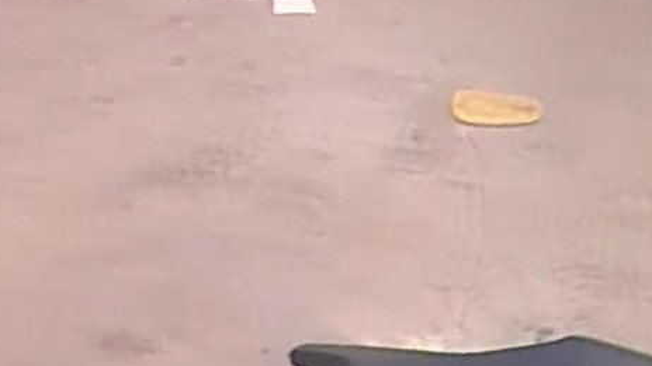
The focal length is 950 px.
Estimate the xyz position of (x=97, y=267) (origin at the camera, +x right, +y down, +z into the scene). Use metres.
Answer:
(-0.199, 0.074, 0.862)

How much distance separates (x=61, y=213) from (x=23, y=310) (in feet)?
0.433

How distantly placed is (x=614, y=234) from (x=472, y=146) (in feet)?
0.682

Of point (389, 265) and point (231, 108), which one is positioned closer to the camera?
point (389, 265)

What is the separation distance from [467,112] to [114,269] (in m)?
0.494

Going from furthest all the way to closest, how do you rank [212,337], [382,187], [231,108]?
1. [231,108]
2. [382,187]
3. [212,337]

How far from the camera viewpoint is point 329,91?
47.13 inches

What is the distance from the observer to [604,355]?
0.655 metres

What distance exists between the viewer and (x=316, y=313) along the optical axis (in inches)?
32.32

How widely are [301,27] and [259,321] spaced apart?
2.049 feet

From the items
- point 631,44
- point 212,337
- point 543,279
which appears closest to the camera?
point 212,337

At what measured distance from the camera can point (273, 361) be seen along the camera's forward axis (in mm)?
771

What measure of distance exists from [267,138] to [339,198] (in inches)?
5.07

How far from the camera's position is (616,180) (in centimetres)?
103.8

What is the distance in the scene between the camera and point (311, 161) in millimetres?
1025

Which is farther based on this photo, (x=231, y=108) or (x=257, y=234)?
(x=231, y=108)

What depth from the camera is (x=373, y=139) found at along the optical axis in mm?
1095

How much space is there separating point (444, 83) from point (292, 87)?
21.2 cm

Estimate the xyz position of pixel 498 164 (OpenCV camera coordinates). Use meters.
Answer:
(0.196, -0.021, 1.069)

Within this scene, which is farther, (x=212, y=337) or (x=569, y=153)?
(x=569, y=153)

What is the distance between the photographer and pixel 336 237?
2.962 ft

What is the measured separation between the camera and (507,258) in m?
0.902

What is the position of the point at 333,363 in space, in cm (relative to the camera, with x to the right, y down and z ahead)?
(0.6, 13.2, 70.0)
